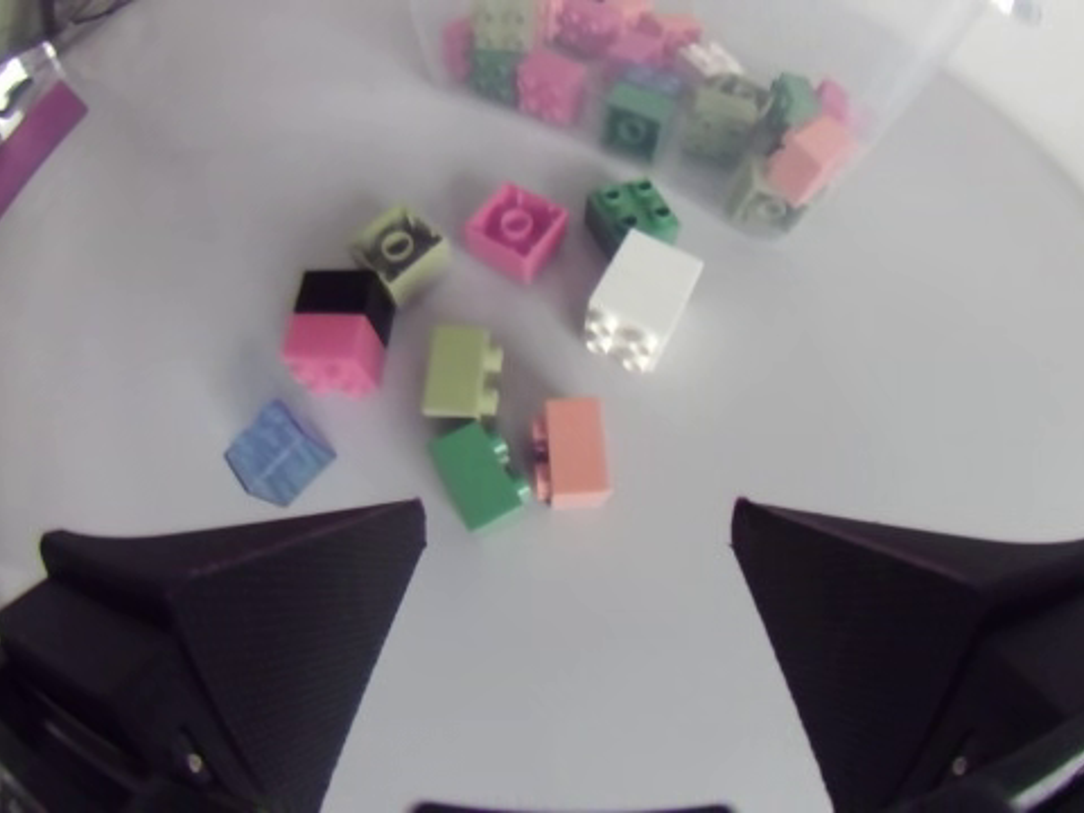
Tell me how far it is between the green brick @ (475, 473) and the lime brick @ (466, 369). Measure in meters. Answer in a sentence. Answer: A straight line from the green brick @ (475, 473) to the lime brick @ (466, 369) would be 0.035 m long.
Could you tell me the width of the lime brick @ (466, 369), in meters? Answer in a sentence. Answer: Side to side, the width of the lime brick @ (466, 369) is about 0.024 m.
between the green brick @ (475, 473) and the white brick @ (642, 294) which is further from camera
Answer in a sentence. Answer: As for the green brick @ (475, 473) and the white brick @ (642, 294), the farther away is the white brick.
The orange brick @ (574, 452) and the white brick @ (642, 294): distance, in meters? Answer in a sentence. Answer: Going straight from the orange brick @ (574, 452) to the white brick @ (642, 294) covers 0.064 m.
